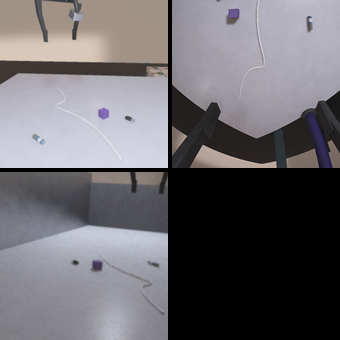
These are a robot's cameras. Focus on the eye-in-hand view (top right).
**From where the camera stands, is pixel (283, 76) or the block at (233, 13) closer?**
block at (233, 13)

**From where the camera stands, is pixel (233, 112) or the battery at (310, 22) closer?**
battery at (310, 22)

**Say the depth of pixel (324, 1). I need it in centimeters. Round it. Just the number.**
21

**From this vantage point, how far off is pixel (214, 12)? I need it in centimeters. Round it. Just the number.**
27

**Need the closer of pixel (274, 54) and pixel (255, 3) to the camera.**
pixel (255, 3)

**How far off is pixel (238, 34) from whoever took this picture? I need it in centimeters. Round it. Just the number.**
32

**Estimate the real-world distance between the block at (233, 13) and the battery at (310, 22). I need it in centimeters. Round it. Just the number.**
25

